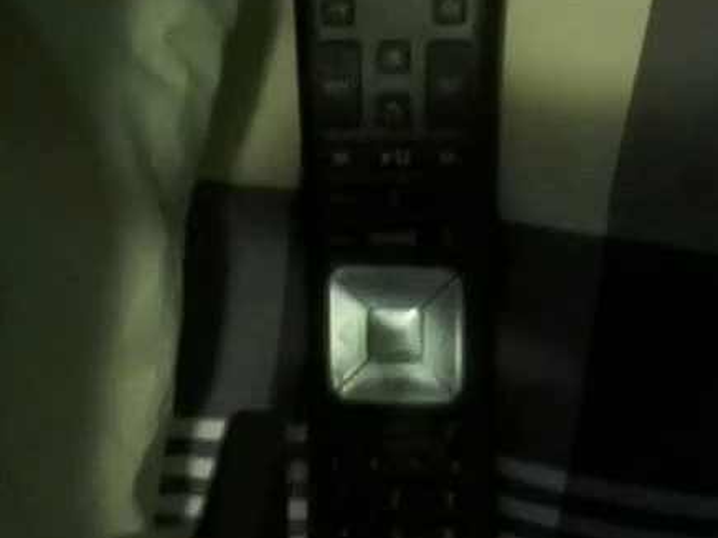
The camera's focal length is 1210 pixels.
Estimate how far from the lens the remote control located at (x=395, y=185) is. Roughly is fine. Say it as you would aloud. Answer: Two hundred ninety millimetres.
which of the surface at (x=261, y=423) and the surface at (x=342, y=141) does the camera see from farther away Answer: The surface at (x=342, y=141).
depth from camera for the surface at (x=451, y=537)
Roughly is fine. Say it as you would aloud. Answer: Three hundred three millimetres.
Report the depth value at the surface at (x=283, y=4). Roughly is fine. Say it as you would aloud. Answer: Two hundred ninety-two millimetres.
Figure out the depth difference between the surface at (x=359, y=248) and the closer surface at (x=263, y=512)
Roughly is fine. Say it as you would aloud. Answer: One hundred sixty-three millimetres.
distance from camera to the surface at (x=32, y=200)? Roughly is fine. Say it as you would aloud. Answer: Two hundred thirty-eight millimetres.
